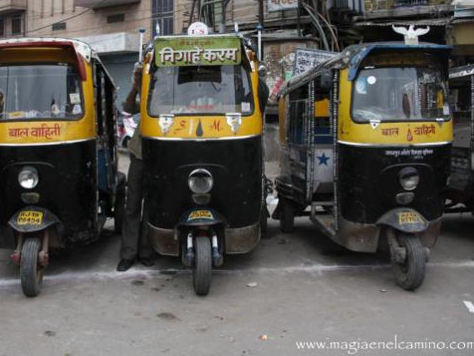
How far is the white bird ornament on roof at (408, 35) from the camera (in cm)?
546.1
